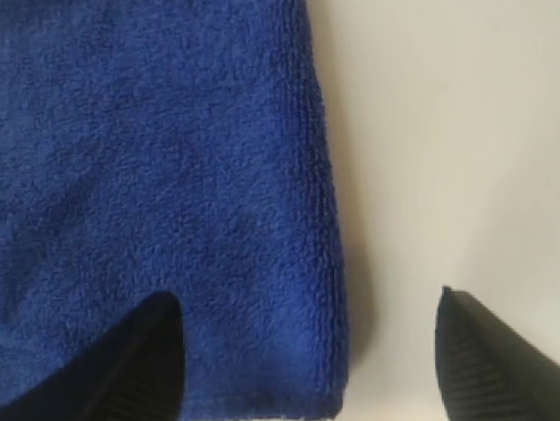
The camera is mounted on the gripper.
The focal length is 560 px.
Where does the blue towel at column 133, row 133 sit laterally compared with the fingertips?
From here, 4.1 cm to the left.
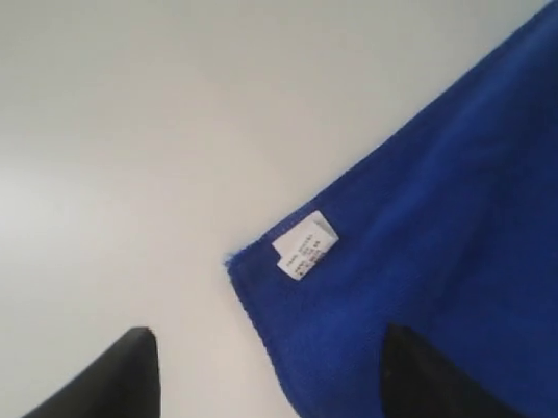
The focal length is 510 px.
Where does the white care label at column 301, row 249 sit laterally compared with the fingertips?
From here, 1.9 cm to the right.
